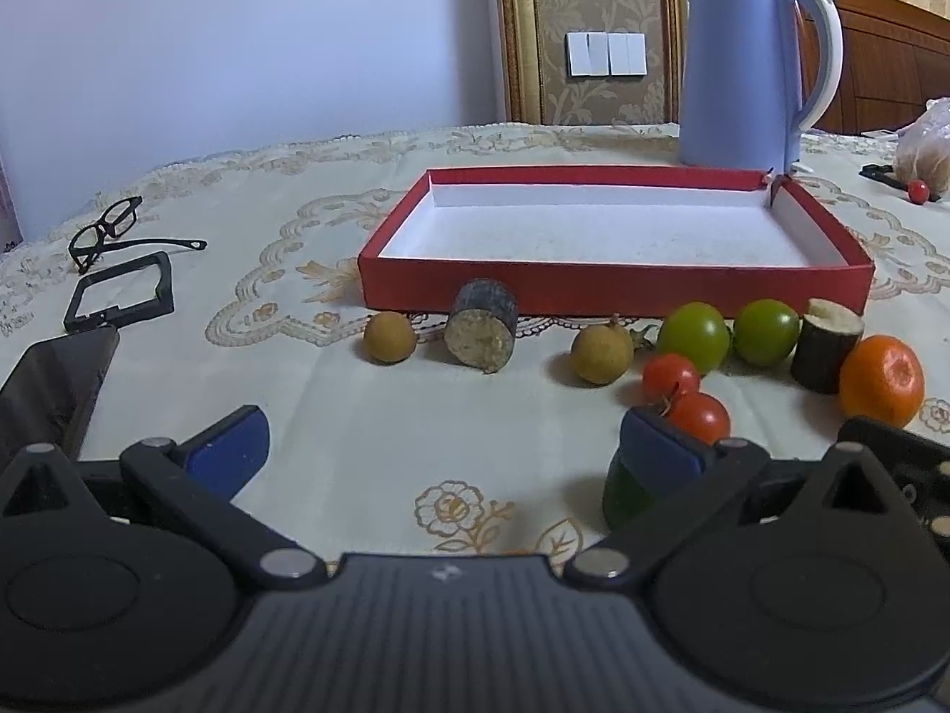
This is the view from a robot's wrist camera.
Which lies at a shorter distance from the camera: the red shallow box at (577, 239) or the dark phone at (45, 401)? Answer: The dark phone.
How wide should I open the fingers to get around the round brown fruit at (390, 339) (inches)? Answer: Around 1.0 inches.
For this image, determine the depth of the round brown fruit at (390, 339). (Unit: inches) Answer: Around 10.3 inches.
